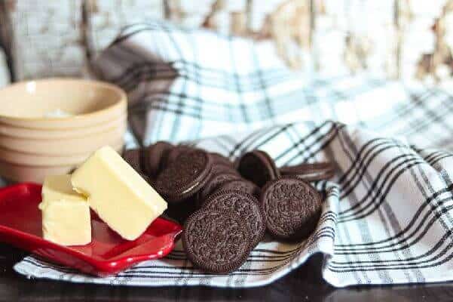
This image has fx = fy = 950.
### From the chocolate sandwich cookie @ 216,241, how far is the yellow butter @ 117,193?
71mm

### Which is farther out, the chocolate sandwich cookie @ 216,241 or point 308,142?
point 308,142

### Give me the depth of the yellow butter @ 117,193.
619mm

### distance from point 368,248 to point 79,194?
198mm

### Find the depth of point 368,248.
649mm

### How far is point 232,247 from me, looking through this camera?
614mm

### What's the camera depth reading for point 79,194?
625mm

